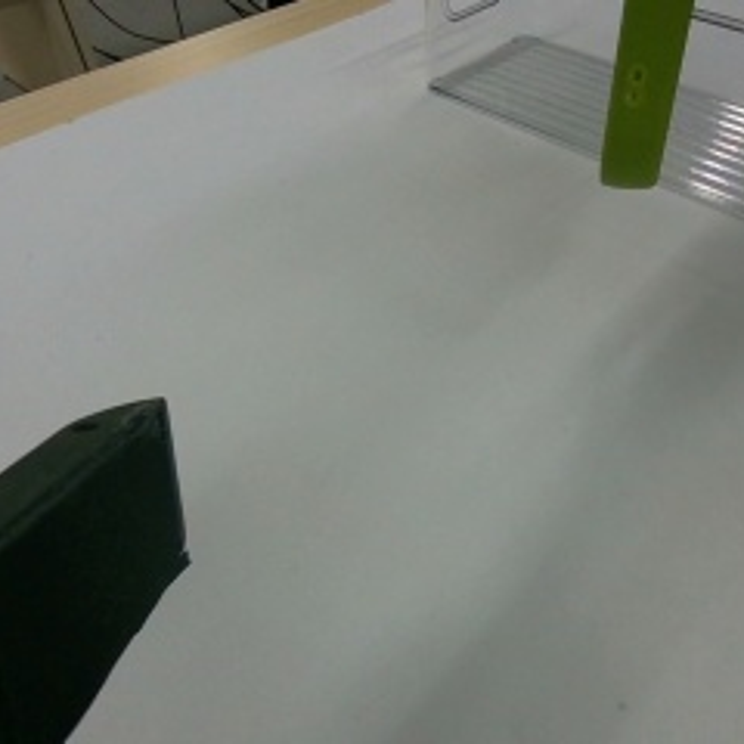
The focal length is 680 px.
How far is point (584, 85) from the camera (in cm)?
36.6
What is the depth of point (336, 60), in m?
0.390
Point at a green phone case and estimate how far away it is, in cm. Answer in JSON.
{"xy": [637, 128], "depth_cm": 15.7}
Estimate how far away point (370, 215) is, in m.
0.290
